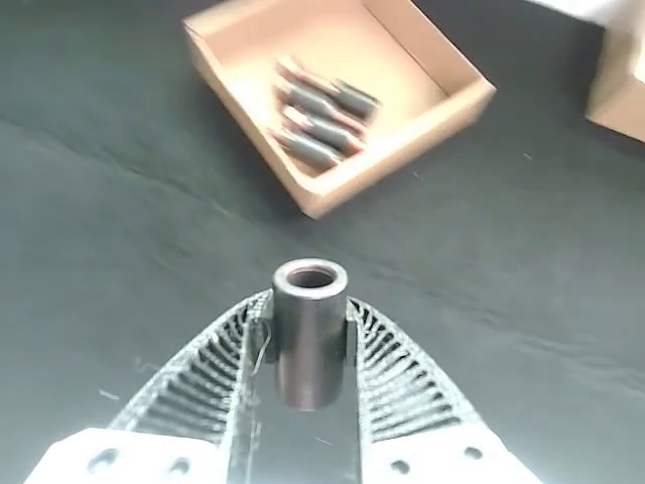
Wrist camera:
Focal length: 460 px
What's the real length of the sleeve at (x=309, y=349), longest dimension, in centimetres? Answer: 4.4 cm.
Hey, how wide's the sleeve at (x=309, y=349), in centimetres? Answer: 2.0 cm.
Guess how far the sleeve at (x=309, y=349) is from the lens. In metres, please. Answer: 0.121 m.
